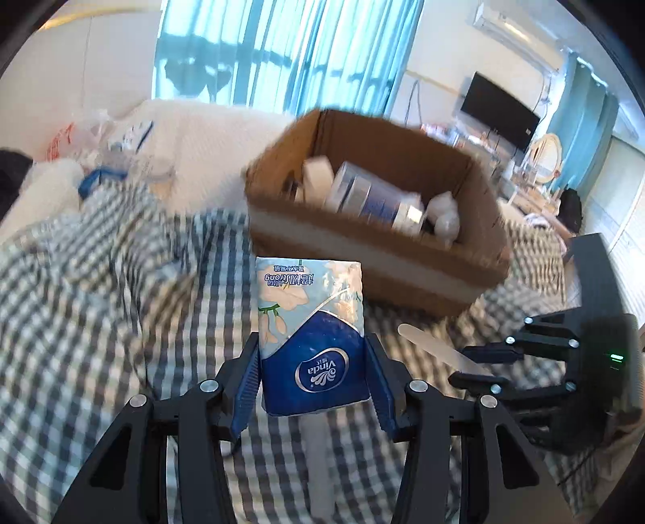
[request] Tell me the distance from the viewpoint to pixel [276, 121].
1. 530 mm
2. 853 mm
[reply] 1
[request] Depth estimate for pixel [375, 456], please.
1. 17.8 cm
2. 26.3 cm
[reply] 1
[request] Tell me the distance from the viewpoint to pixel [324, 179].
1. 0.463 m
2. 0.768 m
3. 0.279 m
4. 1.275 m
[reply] 3
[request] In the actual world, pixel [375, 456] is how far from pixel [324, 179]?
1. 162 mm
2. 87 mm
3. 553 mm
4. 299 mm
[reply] 4
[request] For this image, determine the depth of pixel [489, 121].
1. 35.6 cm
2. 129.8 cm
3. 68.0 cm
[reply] 2
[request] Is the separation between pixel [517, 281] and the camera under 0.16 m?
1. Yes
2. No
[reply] 2
